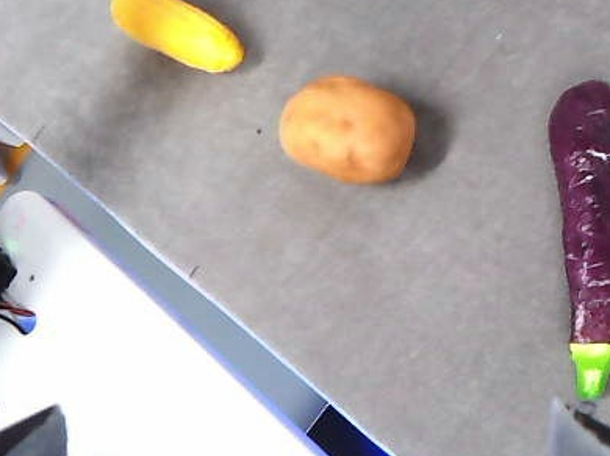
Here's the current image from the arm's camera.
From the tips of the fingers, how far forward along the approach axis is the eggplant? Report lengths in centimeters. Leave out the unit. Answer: 23.3
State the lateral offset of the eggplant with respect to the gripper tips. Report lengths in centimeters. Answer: right 14.2
